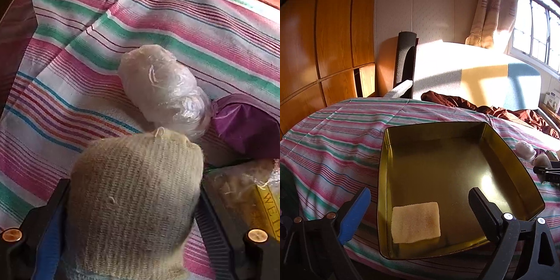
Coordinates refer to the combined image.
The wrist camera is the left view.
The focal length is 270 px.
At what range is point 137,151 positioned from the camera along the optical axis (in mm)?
101

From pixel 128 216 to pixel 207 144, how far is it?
107 millimetres

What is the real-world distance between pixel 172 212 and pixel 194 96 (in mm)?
87

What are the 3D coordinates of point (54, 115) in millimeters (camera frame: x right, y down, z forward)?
(-64, -17, 189)

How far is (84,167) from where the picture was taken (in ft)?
0.335

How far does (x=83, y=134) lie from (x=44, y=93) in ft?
0.156

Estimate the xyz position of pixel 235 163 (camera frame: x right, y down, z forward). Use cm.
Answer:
(6.3, 1.6, 16.8)

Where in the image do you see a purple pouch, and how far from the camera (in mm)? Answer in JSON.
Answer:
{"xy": [245, 125], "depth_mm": 155}

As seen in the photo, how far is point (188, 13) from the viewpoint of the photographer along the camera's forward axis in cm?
25.5

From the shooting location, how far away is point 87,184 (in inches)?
3.85

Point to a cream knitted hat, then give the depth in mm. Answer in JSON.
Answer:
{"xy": [135, 201], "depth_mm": 94}

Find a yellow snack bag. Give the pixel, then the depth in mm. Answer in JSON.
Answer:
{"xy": [273, 201], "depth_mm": 143}

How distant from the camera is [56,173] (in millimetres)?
162

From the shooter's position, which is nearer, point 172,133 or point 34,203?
point 172,133

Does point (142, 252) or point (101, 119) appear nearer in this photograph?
point (142, 252)

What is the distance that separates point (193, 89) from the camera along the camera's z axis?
0.161 metres

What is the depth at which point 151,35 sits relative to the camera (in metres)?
0.233

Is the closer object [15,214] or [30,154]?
[15,214]

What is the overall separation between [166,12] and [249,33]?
9.4 cm

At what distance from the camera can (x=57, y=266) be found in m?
0.089
